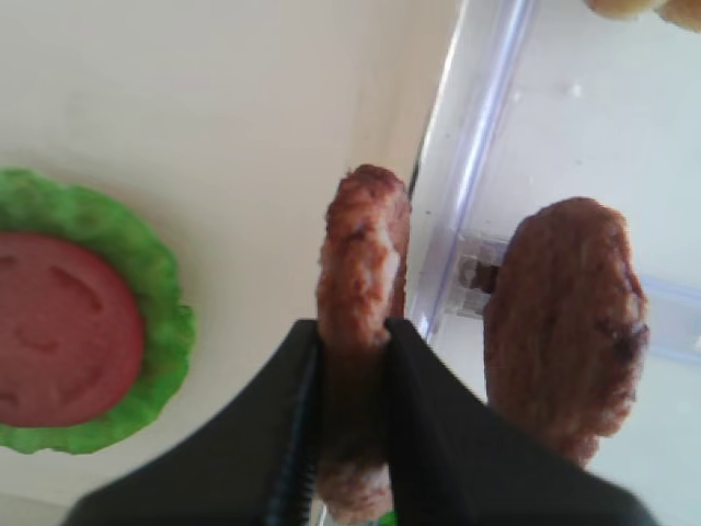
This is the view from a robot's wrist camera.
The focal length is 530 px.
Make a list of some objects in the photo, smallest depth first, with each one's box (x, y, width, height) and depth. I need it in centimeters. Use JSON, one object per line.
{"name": "green lettuce leaf", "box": [0, 169, 195, 285], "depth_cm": 20.2}
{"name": "red tomato slice", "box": [0, 232, 145, 194], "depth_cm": 20.4}
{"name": "clear plastic container", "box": [410, 0, 291, 525], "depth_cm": 21.2}

